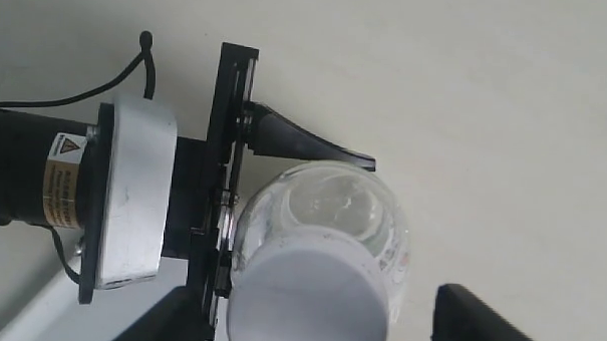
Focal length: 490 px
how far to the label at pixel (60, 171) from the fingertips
17.3 centimeters
